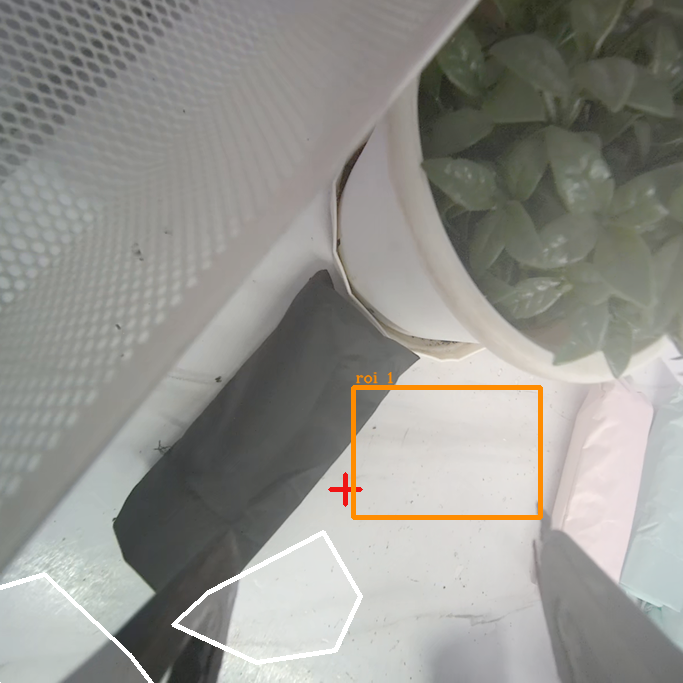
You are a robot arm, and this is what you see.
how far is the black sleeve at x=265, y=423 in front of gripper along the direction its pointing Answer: Approx. 9.0 cm.
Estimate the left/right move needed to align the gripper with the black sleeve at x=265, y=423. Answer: Left by 6.4 cm.
